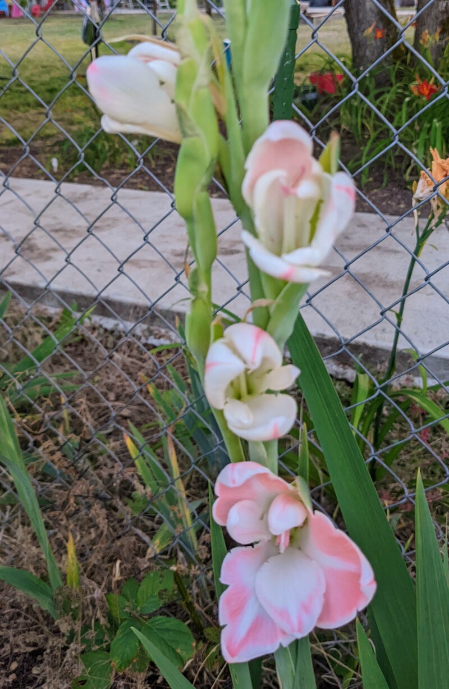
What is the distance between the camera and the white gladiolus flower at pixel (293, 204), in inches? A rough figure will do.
16
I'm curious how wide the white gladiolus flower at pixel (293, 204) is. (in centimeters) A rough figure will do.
5
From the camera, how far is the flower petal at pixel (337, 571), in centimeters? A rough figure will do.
45
